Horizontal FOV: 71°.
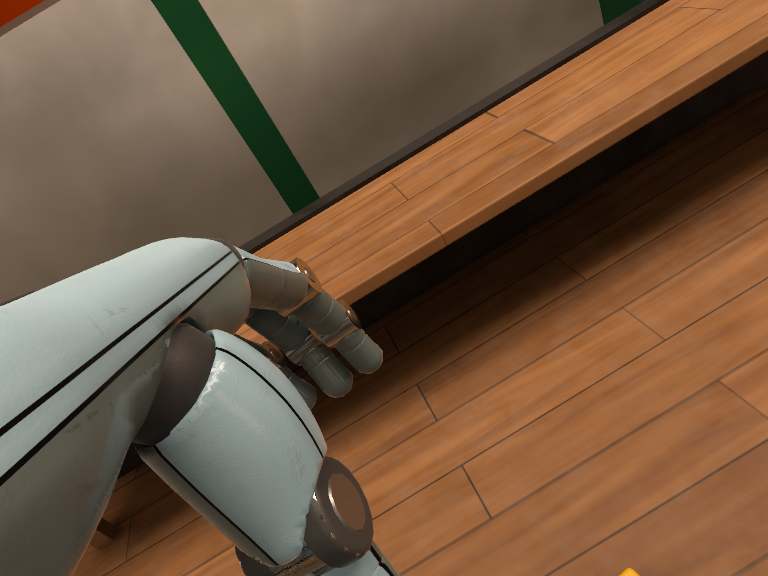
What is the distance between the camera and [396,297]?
1.168 m

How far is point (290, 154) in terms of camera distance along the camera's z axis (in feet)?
5.321

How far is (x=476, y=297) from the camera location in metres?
1.096

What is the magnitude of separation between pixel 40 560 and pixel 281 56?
2456mm

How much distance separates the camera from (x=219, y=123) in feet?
7.604

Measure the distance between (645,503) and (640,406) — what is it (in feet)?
0.475

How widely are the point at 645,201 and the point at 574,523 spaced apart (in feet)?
2.229

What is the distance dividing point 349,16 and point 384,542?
213.0 centimetres

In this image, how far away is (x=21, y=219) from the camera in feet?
7.436

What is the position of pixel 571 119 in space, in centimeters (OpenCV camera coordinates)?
(29.1, -26.1, 82.9)

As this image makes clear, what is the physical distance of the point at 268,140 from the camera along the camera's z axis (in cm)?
158.3

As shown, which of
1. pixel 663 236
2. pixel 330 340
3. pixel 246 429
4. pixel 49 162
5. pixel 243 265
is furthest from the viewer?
pixel 49 162

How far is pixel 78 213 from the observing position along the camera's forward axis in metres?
2.322

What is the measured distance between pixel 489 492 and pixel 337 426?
33.3 cm

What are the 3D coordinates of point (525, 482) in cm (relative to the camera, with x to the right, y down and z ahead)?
(20.1, 27.7, 76.2)

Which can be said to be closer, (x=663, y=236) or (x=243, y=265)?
(x=243, y=265)

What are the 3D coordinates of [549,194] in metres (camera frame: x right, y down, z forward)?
(0.358, -0.202, 1.158)

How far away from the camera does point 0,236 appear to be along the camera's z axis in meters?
2.274

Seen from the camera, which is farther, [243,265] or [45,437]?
[243,265]

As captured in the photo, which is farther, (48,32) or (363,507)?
(48,32)

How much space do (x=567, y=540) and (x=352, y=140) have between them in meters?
2.144

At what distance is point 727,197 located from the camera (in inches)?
39.03

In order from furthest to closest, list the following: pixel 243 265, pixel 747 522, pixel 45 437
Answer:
pixel 747 522, pixel 243 265, pixel 45 437
